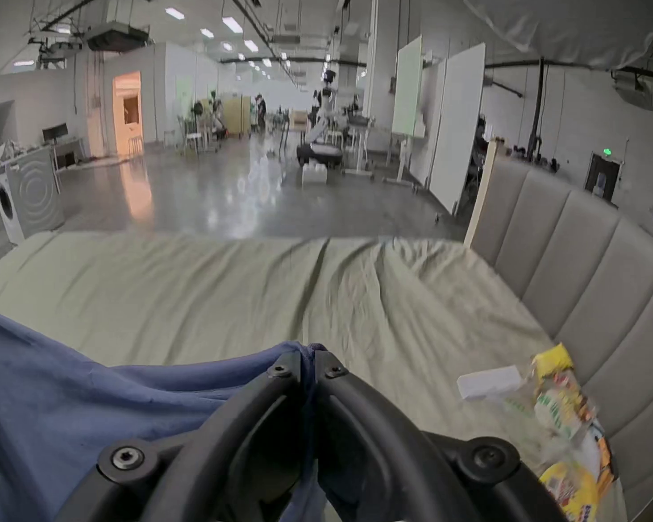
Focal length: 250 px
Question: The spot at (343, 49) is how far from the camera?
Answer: About 16.8 ft

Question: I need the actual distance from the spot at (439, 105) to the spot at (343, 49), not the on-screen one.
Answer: About 14.9 ft

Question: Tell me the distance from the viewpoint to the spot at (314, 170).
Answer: About 10.0 ft

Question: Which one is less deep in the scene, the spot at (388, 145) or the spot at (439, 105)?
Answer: The spot at (439, 105)

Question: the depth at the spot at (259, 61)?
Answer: About 17.3 ft

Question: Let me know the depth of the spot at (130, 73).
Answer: About 13.2 ft

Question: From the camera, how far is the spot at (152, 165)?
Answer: About 12.6 ft

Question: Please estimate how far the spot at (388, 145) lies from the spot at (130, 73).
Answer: About 22.8 ft

